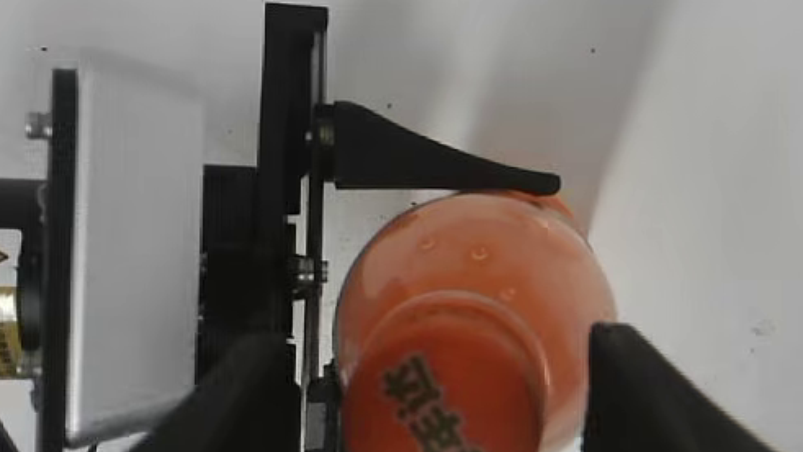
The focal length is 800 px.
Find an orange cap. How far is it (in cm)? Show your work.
Pixel: (440, 413)
Edges: (347, 391), (541, 423)
Apparent size = sqrt((541 - 347)**2 + (423 - 391)**2) = 197 px
Physical size ~ 2.9 cm
Distance = focal length * physical size / apparent size = 800 * 2.9 / 197 = 11.8 cm
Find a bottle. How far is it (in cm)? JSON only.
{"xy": [422, 384], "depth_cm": 11.6}
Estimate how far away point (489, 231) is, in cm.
17.4
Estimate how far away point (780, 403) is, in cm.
34.9
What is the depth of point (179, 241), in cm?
16.2
